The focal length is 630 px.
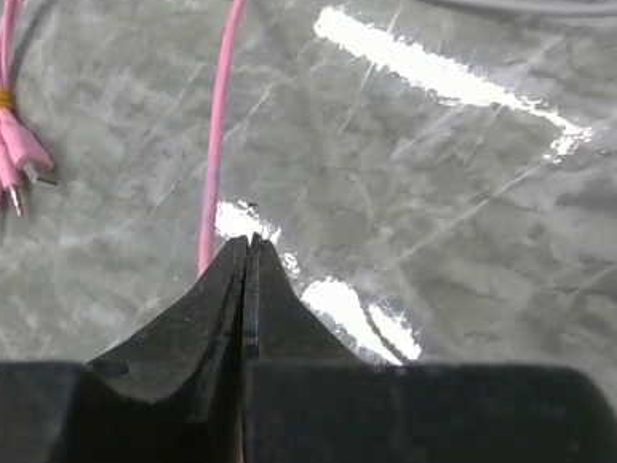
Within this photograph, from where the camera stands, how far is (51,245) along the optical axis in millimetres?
270

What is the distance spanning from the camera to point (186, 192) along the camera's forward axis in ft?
0.793

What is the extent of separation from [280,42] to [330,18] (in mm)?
21

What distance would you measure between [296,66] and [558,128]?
0.091 metres

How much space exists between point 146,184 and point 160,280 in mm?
39

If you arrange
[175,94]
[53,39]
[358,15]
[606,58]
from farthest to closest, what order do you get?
[53,39], [175,94], [358,15], [606,58]

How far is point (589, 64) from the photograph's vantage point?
7.27 inches

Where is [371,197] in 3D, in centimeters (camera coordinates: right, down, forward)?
(2.1, -1.2, 21.0)

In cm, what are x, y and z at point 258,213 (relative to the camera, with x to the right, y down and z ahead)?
(-1.8, -0.7, 22.8)

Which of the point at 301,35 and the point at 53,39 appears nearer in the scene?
the point at 301,35

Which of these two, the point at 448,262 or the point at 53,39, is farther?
the point at 53,39

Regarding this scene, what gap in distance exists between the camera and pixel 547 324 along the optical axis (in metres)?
0.187

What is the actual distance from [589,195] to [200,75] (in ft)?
0.476

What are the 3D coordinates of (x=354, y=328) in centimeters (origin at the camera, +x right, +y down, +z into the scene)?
(1.5, 3.1, 21.1)

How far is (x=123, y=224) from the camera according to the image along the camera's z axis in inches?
10.00

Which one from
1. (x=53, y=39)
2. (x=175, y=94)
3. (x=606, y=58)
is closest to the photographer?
(x=606, y=58)

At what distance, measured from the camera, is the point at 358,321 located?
0.690 feet

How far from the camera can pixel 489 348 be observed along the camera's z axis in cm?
19.3

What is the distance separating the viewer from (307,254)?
0.219 metres

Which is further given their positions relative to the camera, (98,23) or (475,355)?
(98,23)

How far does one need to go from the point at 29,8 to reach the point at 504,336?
0.253 meters

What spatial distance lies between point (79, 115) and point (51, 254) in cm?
6.2

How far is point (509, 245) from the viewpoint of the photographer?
0.192 m
